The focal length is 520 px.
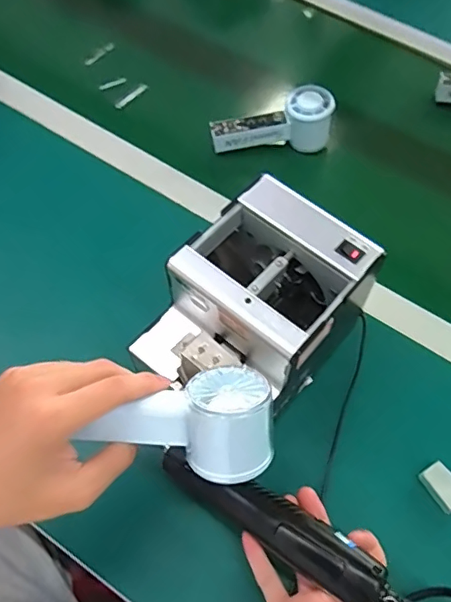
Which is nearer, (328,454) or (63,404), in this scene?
(63,404)

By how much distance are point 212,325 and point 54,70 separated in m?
0.960

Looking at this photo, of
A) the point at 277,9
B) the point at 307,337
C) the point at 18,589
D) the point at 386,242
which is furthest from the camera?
the point at 277,9

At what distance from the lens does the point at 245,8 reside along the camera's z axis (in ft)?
3.360

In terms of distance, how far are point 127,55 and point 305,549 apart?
1126mm

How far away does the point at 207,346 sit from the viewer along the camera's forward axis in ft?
1.343

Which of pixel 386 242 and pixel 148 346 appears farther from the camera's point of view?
pixel 386 242

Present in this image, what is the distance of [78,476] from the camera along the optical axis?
0.323 metres

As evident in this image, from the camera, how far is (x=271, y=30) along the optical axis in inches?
42.97

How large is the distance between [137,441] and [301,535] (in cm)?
13.8

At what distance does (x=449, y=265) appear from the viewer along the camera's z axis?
942mm

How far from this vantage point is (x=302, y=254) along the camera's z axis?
0.425 m

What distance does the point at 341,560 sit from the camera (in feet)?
1.142

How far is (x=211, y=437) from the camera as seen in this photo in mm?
335

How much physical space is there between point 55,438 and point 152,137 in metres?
1.100

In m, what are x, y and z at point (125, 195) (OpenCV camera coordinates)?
(-0.122, -0.130, 0.656)

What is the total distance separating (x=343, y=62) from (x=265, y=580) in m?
1.182

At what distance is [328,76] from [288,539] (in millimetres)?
1158

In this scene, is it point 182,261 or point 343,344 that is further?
point 343,344

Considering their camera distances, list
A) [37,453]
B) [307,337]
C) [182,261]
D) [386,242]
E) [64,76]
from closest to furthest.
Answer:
[37,453] → [307,337] → [182,261] → [386,242] → [64,76]

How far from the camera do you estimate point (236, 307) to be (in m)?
0.382

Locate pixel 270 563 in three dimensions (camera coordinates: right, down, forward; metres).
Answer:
(0.036, 0.204, 0.392)

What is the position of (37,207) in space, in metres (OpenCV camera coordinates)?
(-0.226, -0.111, 0.649)
